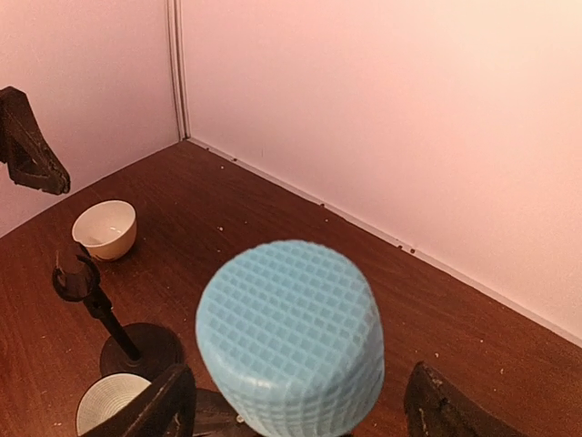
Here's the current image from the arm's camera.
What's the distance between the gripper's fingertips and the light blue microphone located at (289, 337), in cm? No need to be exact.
Close to 5 cm.
